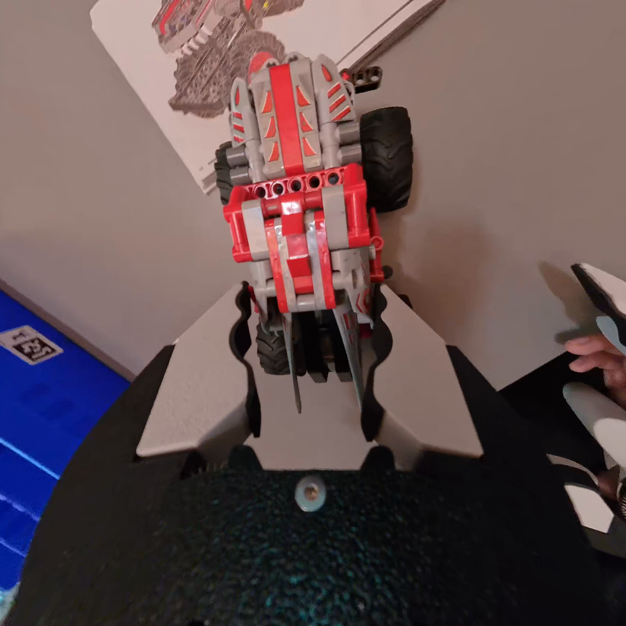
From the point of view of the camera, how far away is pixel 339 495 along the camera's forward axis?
0.163ft

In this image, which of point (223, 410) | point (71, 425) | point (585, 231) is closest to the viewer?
point (223, 410)

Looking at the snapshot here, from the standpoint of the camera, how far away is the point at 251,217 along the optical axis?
0.11 metres

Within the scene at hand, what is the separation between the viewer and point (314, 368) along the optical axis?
0.15m

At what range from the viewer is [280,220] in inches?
4.14

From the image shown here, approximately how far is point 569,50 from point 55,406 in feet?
1.45

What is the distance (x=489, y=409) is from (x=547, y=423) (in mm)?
237

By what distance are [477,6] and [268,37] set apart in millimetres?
127

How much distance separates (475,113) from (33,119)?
1.082 feet

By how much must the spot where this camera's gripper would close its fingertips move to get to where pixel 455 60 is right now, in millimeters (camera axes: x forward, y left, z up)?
(13, -90, 145)

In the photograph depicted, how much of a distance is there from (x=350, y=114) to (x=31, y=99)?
264mm

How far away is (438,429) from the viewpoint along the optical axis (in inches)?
2.59

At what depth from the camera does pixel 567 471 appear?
159mm

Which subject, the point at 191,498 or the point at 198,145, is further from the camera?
the point at 198,145

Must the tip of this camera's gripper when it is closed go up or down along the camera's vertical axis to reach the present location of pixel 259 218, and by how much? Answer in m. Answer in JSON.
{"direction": "up", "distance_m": 0.024}

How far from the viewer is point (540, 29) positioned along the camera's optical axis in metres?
0.16

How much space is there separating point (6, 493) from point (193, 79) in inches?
18.02

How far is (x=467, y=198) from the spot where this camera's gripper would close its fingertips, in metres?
0.14

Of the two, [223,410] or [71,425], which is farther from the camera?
[71,425]

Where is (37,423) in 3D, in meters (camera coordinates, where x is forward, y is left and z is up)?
(0.202, 0.212, -0.085)

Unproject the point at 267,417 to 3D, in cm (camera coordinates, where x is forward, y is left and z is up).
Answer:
(27.9, 4.8, -11.1)

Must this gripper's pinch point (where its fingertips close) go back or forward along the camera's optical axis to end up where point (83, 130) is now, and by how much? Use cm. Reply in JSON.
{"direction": "forward", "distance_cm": 5.2}

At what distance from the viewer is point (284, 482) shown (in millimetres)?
52

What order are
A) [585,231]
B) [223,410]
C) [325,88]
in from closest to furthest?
[223,410], [325,88], [585,231]

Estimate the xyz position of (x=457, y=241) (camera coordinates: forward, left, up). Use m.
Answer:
(0.201, -0.111, 0.055)

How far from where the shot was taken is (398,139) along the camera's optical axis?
136 millimetres

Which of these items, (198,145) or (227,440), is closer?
(227,440)
